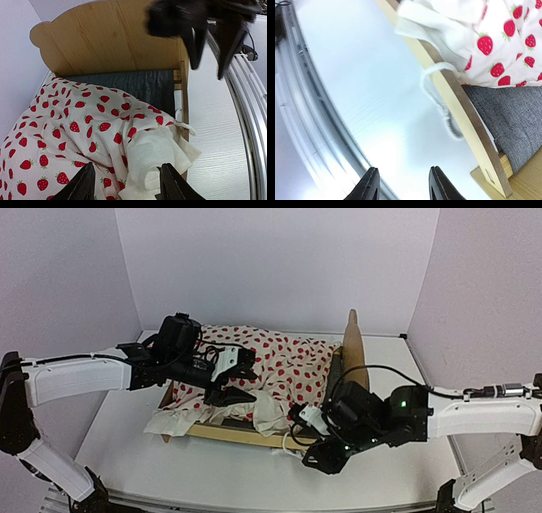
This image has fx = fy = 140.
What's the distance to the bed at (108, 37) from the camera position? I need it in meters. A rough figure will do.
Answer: Approximately 0.27 m.
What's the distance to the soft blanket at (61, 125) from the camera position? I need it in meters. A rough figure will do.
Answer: Approximately 0.22 m.
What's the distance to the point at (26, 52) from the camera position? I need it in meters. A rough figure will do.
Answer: Approximately 0.50 m.
